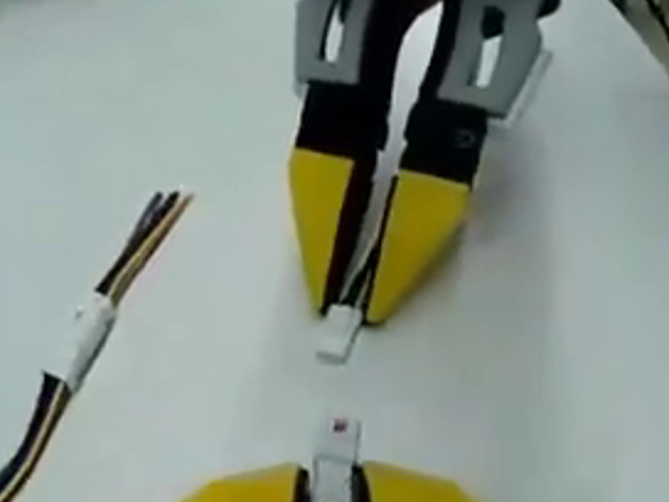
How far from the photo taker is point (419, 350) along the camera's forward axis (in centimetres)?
15.3

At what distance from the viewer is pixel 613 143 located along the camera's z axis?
228 millimetres

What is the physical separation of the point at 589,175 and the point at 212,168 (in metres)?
0.168

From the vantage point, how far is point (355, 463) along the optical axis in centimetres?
12.5

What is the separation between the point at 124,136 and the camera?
0.249 m

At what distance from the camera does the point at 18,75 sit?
33.3 centimetres

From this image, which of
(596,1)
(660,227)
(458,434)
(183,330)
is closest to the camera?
(458,434)

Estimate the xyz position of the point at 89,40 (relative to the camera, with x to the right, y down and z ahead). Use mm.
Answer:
(-200, -169, 365)

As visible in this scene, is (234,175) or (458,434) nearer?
(458,434)

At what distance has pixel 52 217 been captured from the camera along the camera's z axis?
0.675ft

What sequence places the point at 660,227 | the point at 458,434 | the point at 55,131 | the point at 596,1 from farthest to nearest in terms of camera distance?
the point at 596,1 > the point at 55,131 > the point at 660,227 > the point at 458,434

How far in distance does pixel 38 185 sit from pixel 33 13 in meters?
0.378

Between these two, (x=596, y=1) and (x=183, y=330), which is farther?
(x=596, y=1)

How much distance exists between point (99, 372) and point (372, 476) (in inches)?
3.74

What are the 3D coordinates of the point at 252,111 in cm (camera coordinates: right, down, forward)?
(-4.2, -7.1, 25.8)

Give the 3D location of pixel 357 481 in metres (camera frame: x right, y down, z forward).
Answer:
(0.005, 0.051, 0.107)

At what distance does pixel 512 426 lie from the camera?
0.437 ft

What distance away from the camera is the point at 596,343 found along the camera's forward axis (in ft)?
0.492

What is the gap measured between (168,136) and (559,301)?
19.3cm

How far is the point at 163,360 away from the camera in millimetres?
154

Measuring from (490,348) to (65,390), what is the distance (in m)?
0.132

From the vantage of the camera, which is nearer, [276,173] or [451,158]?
[451,158]
